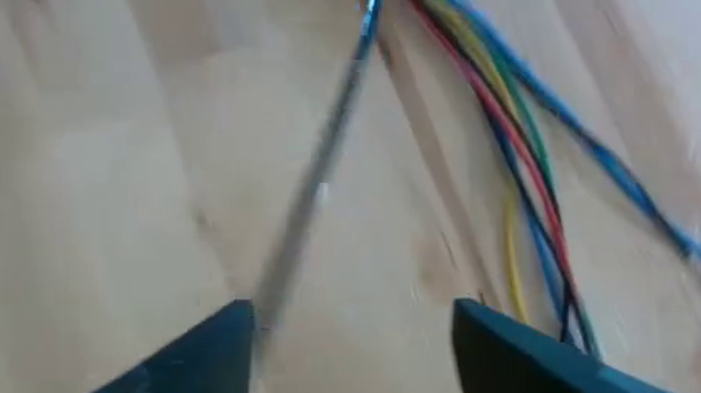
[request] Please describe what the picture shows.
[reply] Two dark gripper fingers are positioned above a pale wooden surface on which lie several thin wires in colours such as red, yellow, green, blue and black, with part of the view blurred.
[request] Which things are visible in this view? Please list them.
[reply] Coloured wires, a wooden surface, gripper fingers
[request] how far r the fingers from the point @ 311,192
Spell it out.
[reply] nine centimetres
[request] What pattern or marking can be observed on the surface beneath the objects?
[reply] It has a pale wood grain with darker streaks and knots.
